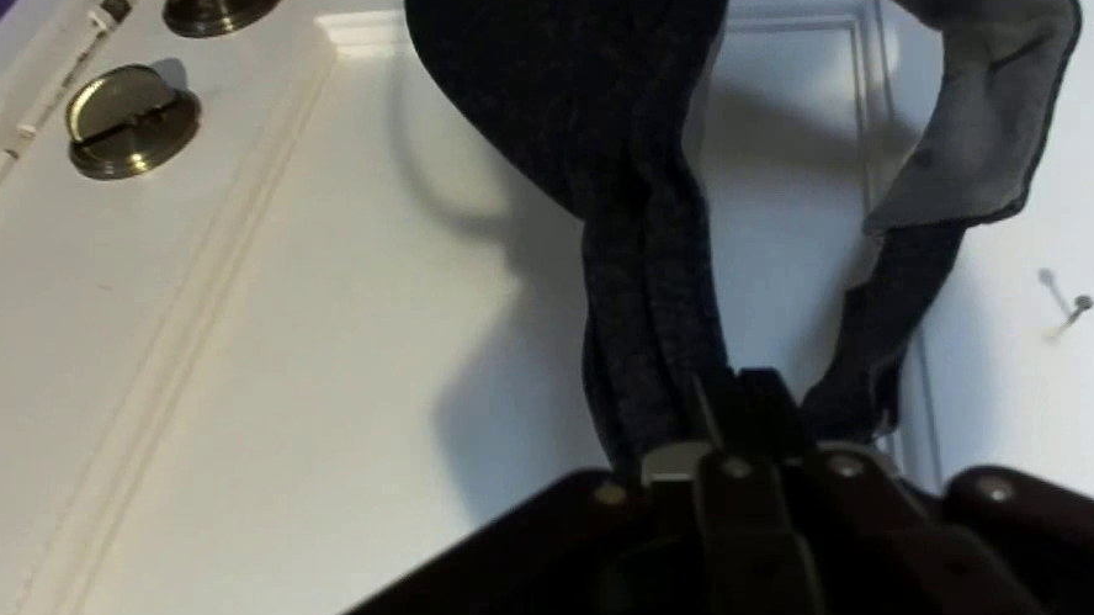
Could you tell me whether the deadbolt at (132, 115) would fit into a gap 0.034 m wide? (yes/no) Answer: No
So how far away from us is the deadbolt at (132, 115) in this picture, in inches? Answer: Its depth is about 17.0 in.
